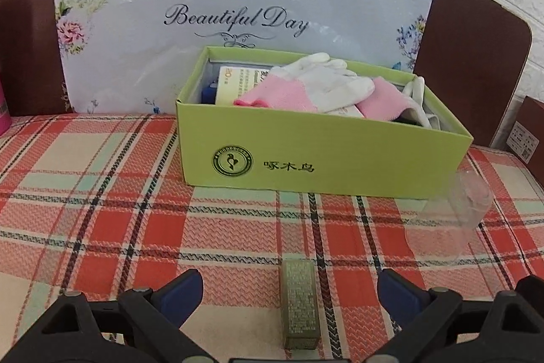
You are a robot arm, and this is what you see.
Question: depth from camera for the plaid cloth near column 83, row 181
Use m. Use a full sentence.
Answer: The z-distance from the camera to the plaid cloth near column 83, row 181 is 0.270 m.

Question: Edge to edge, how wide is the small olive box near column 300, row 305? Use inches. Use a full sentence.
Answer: The real width of the small olive box near column 300, row 305 is roughly 1.0 in.

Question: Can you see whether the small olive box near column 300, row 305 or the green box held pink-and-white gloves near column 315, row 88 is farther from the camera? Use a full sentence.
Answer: Of the small olive box near column 300, row 305 and the green box held pink-and-white gloves near column 315, row 88, the one with the larger depth is the green box held pink-and-white gloves.

